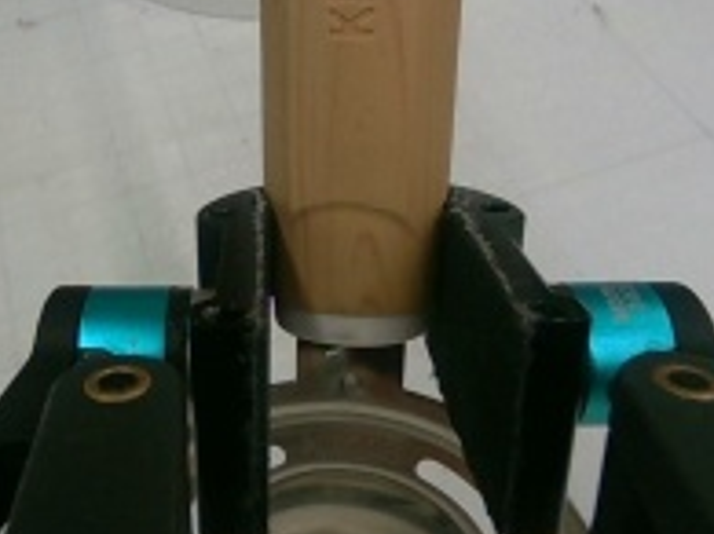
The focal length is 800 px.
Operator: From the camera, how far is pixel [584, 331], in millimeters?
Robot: 78
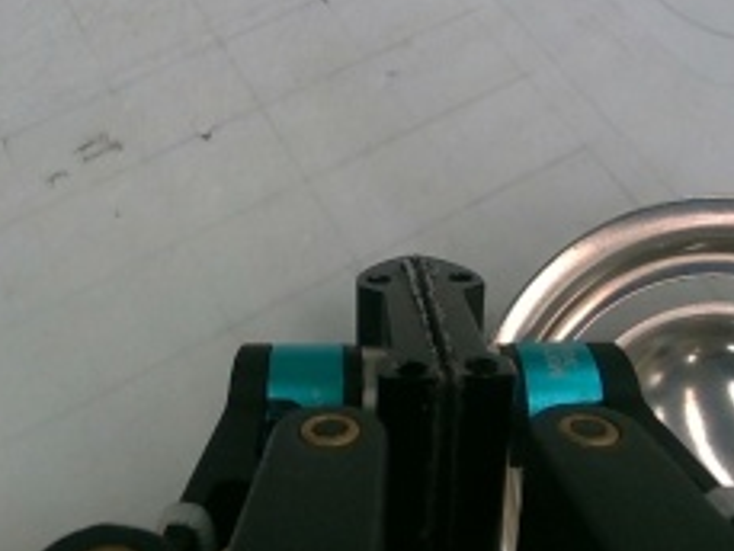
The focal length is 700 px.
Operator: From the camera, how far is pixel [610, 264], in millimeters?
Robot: 98
